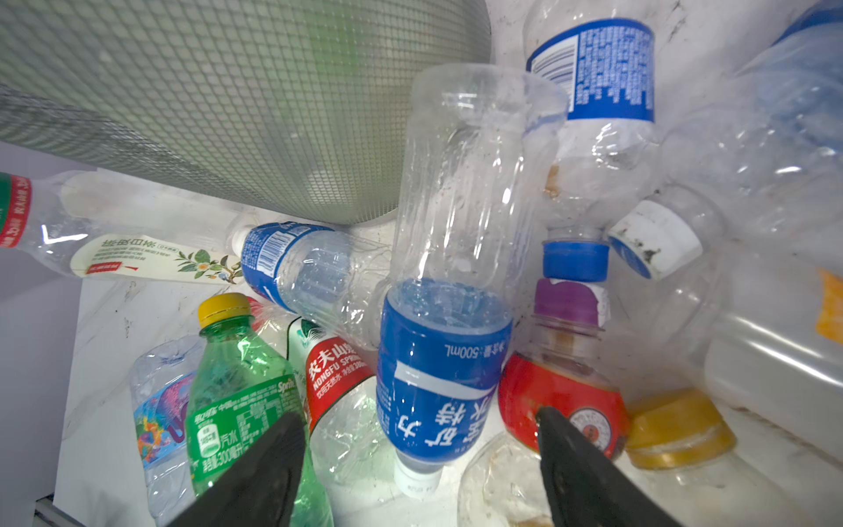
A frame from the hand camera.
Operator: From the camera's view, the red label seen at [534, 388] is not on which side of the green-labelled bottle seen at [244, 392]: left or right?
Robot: left
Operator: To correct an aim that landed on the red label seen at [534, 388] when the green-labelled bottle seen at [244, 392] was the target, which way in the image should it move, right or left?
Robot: left
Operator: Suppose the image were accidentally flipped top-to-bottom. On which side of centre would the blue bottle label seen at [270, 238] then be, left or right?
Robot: left
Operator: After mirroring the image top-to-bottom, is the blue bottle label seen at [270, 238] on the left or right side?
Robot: left
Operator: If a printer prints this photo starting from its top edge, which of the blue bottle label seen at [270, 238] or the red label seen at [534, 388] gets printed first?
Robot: the blue bottle label
